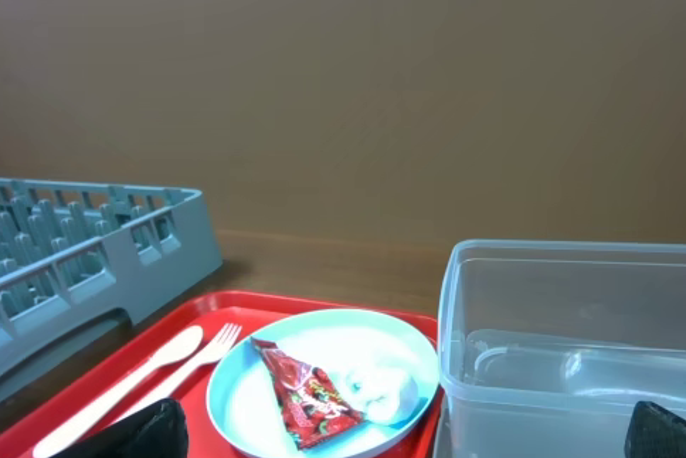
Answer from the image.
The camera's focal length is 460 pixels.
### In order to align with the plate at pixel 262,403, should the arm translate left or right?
left

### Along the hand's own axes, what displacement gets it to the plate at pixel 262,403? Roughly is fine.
11 centimeters left; 18 centimeters down; 21 centimeters forward

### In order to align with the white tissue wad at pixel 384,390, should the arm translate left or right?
left

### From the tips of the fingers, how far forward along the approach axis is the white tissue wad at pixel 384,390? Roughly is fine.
21 centimeters

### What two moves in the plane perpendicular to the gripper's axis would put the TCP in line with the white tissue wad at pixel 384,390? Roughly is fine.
2 centimeters left; 18 centimeters down

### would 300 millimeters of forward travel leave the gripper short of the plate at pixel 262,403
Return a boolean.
false

